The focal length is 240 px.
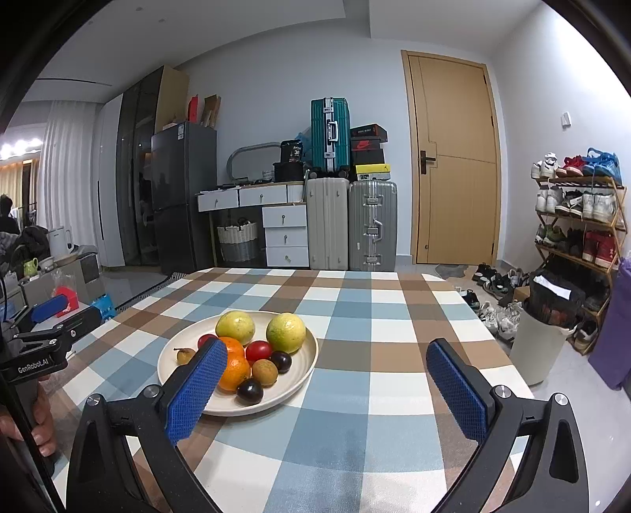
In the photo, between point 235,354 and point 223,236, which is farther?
point 223,236

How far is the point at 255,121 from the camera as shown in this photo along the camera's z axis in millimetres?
1978

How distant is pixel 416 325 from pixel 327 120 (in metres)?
1.680

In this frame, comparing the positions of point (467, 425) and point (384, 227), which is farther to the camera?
point (384, 227)

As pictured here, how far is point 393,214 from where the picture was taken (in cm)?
162.7

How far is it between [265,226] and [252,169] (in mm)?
755

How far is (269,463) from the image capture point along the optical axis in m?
0.147

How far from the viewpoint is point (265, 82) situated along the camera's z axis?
1.828m

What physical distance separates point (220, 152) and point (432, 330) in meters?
2.564

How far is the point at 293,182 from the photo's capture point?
1.711m

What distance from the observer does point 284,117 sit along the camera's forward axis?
6.345ft

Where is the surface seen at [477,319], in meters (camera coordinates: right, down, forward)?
(0.259, 0.078, 0.355)

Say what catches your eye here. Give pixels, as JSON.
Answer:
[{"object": "shoe rack", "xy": [580, 221]}, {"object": "bin", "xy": [540, 347]}]

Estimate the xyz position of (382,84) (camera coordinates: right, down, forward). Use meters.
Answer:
(0.515, -1.765, 1.711)

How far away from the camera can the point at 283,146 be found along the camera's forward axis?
5.437 feet

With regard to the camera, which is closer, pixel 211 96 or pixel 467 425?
pixel 467 425

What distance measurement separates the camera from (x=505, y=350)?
0.865 metres

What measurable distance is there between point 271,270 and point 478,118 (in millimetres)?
2426
